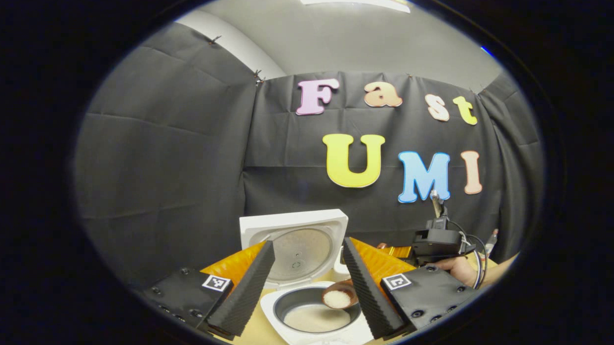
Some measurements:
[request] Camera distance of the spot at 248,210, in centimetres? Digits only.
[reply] 92.8
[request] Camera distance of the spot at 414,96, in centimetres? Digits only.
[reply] 80.7
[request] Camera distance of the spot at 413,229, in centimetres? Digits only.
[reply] 73.0
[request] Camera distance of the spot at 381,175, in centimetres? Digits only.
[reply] 83.1
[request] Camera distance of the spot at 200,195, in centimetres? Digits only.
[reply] 67.5
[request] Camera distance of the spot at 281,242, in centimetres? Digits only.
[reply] 27.4
